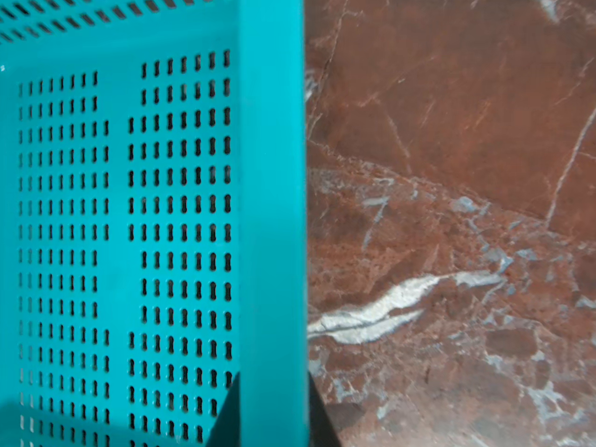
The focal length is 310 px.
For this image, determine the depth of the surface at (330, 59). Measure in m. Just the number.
0.162
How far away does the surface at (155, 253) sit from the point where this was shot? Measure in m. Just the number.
0.167
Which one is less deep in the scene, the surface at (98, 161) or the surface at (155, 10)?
surface at (155, 10)
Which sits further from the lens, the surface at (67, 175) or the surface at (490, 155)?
surface at (67, 175)
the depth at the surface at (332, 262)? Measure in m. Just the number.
0.166
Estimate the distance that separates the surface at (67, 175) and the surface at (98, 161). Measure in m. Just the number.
0.022
